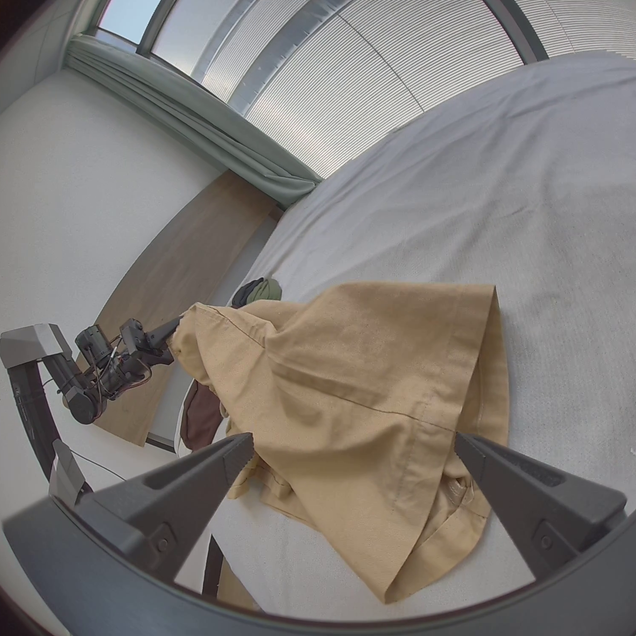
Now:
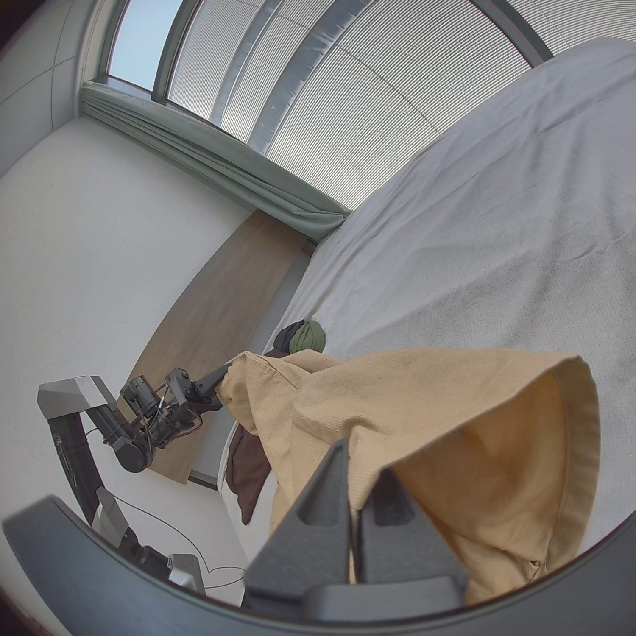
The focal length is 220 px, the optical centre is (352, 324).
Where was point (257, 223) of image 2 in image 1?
[226, 183]
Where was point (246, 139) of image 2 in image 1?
[226, 98]
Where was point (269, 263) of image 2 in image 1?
[236, 225]
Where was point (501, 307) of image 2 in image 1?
[434, 256]
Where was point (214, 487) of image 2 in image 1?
[171, 449]
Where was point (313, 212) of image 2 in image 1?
[284, 176]
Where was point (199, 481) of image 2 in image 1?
[157, 444]
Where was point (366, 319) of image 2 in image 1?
[320, 273]
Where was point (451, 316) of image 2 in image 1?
[391, 265]
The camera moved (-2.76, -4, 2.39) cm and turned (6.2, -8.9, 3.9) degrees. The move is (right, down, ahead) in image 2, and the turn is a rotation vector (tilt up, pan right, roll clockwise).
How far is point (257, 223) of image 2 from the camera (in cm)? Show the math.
Match in image 1: (226, 183)
Lens distortion: too large to triangulate
Depth by eye ≈ 122.2 cm
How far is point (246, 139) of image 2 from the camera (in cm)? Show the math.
Match in image 1: (226, 98)
Lens distortion: too large to triangulate
Depth by eye ≈ 95.8 cm
